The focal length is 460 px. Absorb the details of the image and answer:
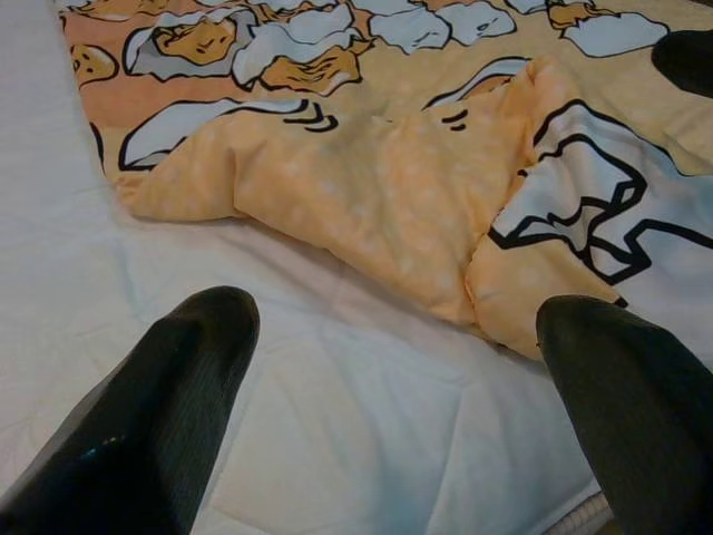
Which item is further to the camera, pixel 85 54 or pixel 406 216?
pixel 85 54

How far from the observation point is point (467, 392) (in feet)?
0.89

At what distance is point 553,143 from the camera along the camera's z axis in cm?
32.6

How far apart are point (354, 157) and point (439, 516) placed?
0.24 metres

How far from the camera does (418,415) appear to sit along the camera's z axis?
26.3 centimetres

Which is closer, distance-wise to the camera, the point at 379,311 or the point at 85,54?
the point at 379,311

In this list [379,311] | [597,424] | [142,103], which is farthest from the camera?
[142,103]

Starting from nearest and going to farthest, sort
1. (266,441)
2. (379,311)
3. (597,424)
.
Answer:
(597,424) < (266,441) < (379,311)

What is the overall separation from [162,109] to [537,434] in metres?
0.45

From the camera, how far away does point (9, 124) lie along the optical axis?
465mm

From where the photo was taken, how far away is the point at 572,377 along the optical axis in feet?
0.29

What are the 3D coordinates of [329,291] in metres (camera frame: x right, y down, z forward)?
(-0.022, 0.015, 0.310)

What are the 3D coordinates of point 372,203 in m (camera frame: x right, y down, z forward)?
(0.008, -0.045, 0.314)

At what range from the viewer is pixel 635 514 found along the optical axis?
7.0 cm

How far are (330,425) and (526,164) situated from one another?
24.1 centimetres

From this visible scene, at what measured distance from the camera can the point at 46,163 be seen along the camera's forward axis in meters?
0.42

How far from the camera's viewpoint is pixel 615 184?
0.29 m

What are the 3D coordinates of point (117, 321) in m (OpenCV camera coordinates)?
(-0.162, 0.035, 0.299)

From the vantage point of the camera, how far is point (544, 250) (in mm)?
268

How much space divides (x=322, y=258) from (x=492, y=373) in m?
0.14

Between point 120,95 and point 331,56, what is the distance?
0.23 m

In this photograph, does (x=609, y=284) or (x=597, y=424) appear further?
(x=609, y=284)

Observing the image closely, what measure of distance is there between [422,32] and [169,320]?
1.936 ft
